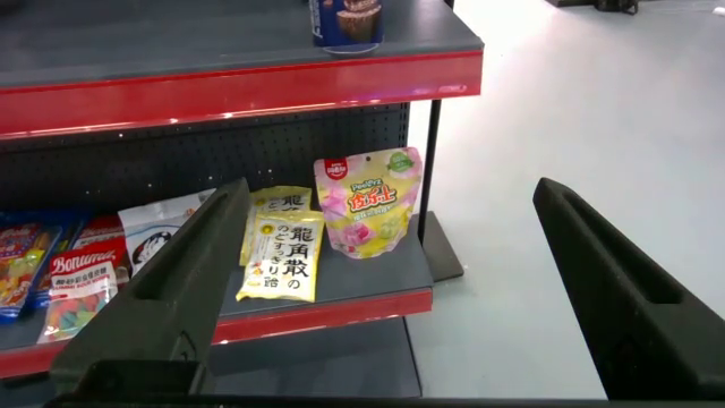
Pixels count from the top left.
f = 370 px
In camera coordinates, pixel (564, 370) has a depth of 110.2 cm.
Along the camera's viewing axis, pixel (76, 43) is 36.5 cm out.
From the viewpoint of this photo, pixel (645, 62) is 219.9 cm away.
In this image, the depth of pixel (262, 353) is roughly 98.7 cm.
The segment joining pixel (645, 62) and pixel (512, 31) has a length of 78.2 cm.
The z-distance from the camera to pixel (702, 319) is 7.6 cm.
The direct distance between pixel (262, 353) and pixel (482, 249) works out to 83.7 cm.
